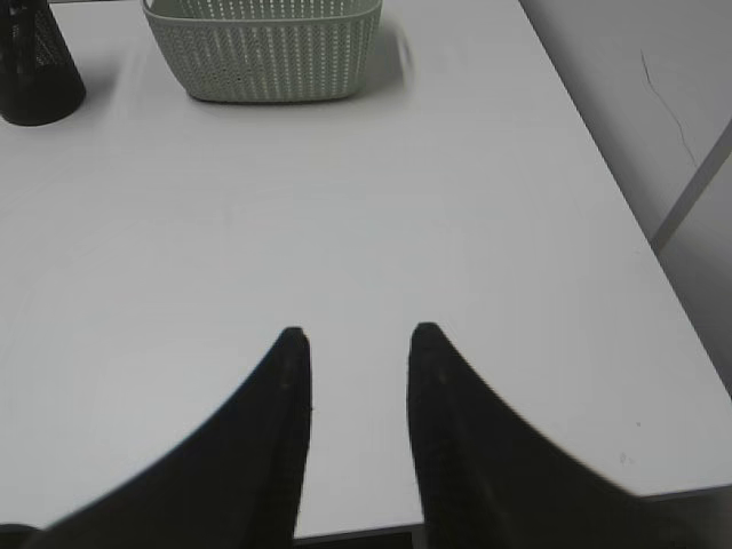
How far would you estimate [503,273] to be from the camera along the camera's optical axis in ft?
1.329

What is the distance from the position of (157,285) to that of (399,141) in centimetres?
23.3

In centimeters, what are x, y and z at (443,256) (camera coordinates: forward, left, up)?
(41.4, -5.6, -0.2)

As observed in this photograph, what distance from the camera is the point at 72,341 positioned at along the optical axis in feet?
1.214

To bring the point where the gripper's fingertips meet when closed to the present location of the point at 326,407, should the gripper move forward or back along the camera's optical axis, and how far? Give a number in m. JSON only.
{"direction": "forward", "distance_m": 0.223}

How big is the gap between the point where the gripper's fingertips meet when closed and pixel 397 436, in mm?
230

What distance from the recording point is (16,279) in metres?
0.399

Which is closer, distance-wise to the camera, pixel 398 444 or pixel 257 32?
pixel 398 444

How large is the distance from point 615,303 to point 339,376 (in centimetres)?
19.8

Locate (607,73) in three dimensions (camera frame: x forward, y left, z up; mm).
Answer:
(516, -219, 164)

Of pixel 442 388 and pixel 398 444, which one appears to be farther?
pixel 398 444

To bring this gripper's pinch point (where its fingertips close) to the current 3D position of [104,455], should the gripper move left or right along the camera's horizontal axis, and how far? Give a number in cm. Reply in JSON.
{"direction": "left", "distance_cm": 15.1}

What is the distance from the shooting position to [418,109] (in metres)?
0.516

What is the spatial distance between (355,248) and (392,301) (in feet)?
0.174

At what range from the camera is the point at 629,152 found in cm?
48.3

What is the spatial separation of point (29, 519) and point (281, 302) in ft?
0.610

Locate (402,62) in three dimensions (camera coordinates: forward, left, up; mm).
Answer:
(559, -34, 190)

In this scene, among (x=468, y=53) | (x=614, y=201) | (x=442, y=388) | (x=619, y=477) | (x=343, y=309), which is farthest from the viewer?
(x=468, y=53)

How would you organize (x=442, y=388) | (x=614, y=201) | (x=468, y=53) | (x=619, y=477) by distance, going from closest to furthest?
(x=442, y=388)
(x=619, y=477)
(x=614, y=201)
(x=468, y=53)

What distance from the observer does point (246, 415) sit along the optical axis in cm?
8.3

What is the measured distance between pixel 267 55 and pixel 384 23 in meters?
0.183

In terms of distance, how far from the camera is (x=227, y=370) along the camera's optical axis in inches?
14.11

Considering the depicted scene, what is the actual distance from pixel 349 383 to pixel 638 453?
175 mm

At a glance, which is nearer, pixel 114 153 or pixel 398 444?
pixel 398 444

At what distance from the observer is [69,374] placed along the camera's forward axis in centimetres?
35.6

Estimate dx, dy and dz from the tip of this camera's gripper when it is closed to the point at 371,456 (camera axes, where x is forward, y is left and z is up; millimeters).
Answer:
(206, -3, -93)

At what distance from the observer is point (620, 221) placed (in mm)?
436
